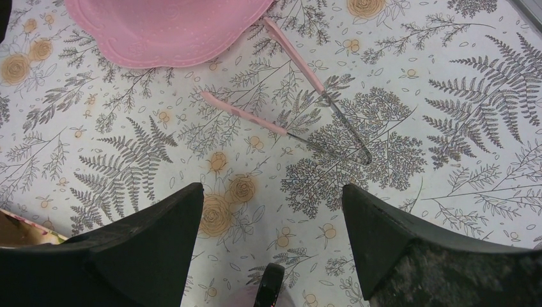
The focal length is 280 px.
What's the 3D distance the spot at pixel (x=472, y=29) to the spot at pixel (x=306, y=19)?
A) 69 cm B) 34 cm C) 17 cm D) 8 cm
C
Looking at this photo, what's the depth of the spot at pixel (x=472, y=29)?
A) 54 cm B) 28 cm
B
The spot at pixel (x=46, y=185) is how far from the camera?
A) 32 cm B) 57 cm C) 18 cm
A
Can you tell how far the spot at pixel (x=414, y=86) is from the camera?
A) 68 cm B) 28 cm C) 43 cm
B
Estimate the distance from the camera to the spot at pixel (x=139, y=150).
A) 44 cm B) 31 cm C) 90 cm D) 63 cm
B
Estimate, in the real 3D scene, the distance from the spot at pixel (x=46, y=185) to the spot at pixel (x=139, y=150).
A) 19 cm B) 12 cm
B
